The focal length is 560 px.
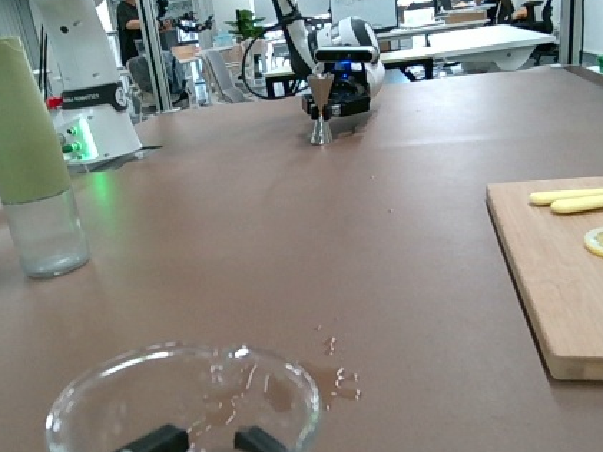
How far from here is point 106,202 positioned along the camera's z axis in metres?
0.806

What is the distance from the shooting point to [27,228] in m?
0.532

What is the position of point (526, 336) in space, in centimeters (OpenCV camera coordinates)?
(14.3, 7.1, 36.4)

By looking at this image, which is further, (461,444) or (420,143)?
(420,143)

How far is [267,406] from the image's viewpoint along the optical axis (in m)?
0.178

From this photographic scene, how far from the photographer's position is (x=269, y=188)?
30.04 inches

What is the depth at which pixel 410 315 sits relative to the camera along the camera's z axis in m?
0.405

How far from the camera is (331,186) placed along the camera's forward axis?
733 mm

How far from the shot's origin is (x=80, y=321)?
45.1 centimetres

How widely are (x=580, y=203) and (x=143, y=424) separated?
0.454 m

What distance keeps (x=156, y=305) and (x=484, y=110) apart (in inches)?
32.46

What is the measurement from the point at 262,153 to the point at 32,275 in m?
0.512

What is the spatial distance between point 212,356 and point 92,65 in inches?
36.84

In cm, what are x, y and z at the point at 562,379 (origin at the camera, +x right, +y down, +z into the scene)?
(14.5, 8.6, 31.9)

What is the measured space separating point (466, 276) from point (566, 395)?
0.153 meters

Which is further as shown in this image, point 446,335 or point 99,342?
point 99,342

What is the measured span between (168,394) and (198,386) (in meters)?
0.012

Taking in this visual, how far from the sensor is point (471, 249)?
49.7cm

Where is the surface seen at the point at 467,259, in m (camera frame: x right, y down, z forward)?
(0.139, 0.029, 0.479)

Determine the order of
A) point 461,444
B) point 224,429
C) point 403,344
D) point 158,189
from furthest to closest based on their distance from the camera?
point 158,189, point 403,344, point 461,444, point 224,429

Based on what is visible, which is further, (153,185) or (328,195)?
(153,185)

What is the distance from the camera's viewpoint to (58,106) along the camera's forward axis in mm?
1054

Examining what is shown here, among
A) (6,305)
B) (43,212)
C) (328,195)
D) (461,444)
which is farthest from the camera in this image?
(328,195)
